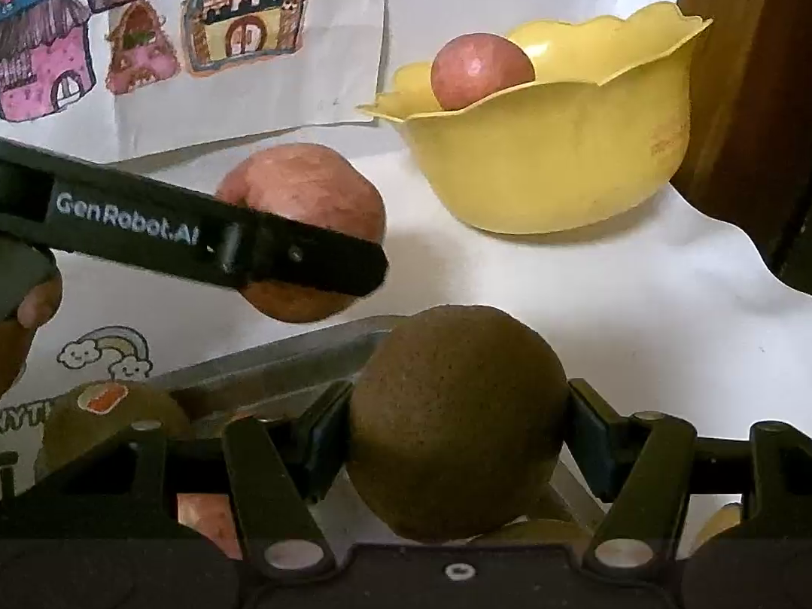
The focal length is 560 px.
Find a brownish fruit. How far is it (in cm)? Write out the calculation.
Pixel: (460, 402)
Edge pixels: (350, 420), (562, 428)
Span in pixels = √((562 − 350)² + (428 − 420)²) = 212 px
Real span ≈ 4.6 cm
Distance = focal length × real span / span in pixels = 560 × 4.6 / 212 = 12.2 cm
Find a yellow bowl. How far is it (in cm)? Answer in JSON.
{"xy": [564, 150], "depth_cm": 26.3}
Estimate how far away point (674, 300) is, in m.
0.32
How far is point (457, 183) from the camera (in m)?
0.30
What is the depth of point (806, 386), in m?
0.27
